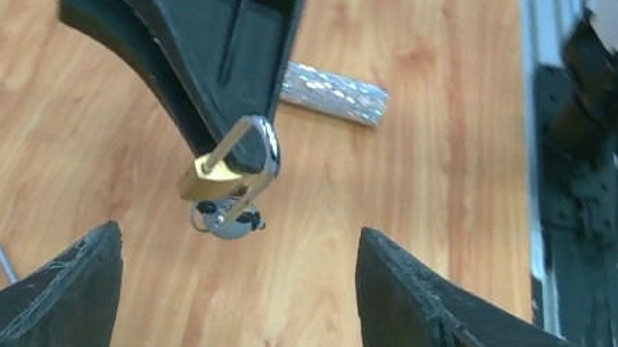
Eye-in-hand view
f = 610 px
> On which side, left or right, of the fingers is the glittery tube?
right
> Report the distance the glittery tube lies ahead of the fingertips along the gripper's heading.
about 339 mm
